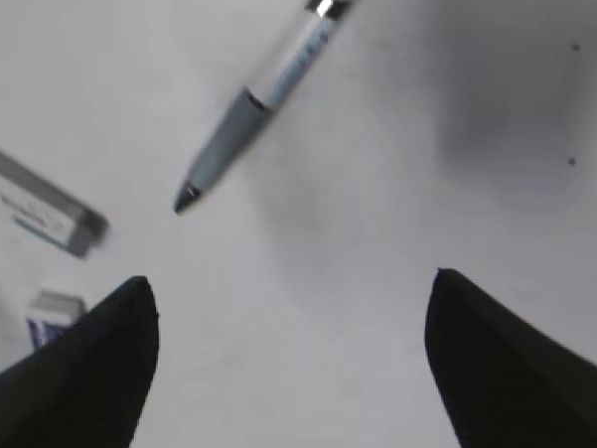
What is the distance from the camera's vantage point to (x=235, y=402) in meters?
0.235

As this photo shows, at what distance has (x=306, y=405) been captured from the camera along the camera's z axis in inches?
9.18

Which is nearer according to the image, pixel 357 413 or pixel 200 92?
pixel 200 92

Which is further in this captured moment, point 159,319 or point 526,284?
point 159,319

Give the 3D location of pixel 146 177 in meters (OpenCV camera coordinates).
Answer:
(-0.056, -0.017, 0.180)

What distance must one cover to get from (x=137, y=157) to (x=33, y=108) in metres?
0.038

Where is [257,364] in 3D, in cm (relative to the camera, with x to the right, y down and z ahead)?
(-1.8, 6.3, 22.2)

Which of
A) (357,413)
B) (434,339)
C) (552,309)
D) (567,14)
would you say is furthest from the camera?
(357,413)

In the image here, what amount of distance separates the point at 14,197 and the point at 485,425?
0.167 meters

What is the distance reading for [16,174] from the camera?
0.179m

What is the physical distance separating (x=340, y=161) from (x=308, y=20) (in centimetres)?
4.8

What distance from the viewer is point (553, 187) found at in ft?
0.560

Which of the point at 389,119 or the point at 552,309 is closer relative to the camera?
the point at 389,119

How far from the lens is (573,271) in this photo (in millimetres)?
187

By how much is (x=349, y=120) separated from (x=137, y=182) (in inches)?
3.19

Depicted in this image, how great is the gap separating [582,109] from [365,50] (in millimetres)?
73

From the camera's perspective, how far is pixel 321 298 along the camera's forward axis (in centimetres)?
20.1

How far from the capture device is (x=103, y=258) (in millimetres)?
198

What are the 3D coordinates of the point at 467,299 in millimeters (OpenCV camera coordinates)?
(35, 16, 102)

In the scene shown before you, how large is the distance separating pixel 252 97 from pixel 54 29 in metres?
0.067

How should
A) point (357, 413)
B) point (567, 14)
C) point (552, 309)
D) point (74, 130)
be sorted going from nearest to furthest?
point (567, 14), point (74, 130), point (552, 309), point (357, 413)

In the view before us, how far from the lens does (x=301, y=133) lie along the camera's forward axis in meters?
0.167

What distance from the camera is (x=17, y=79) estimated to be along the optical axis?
0.165m
